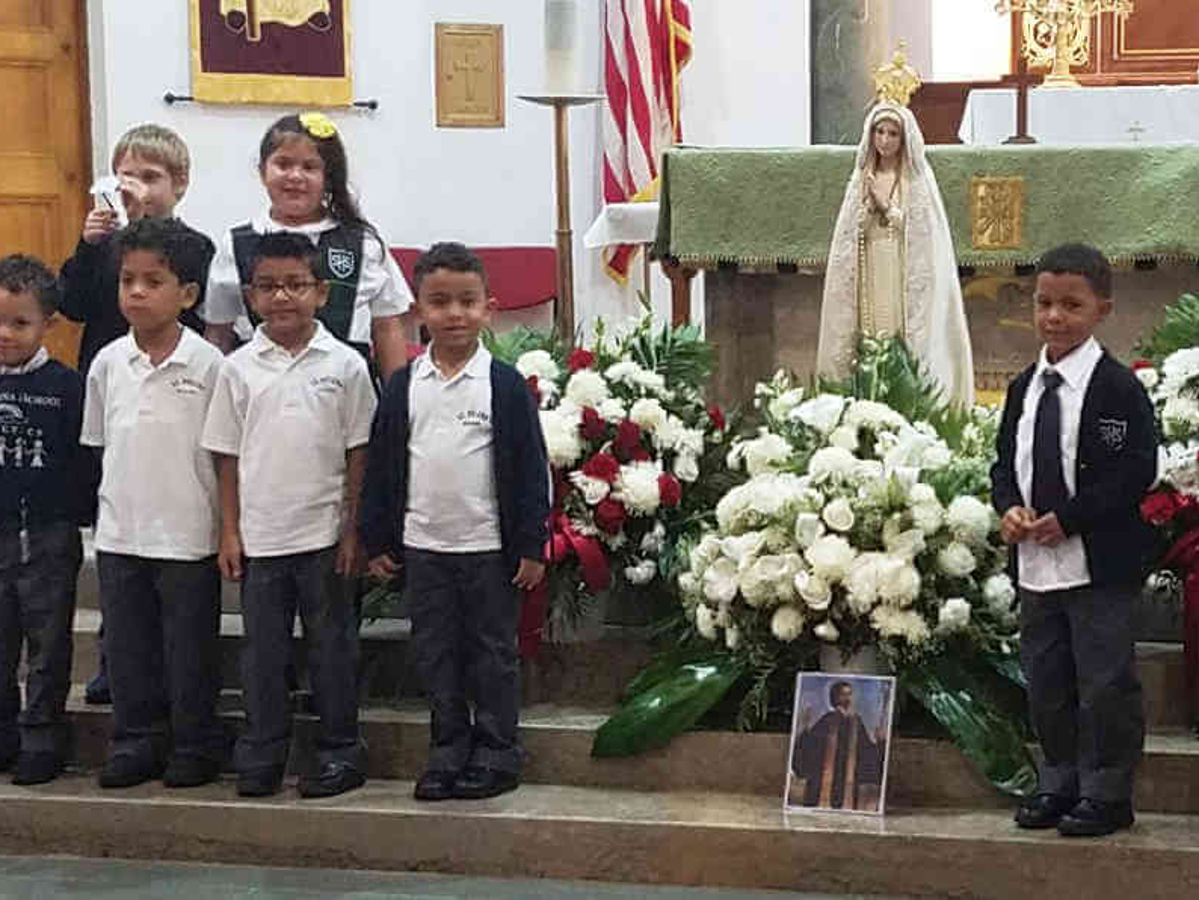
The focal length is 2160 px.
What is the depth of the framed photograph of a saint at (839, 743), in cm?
462.9
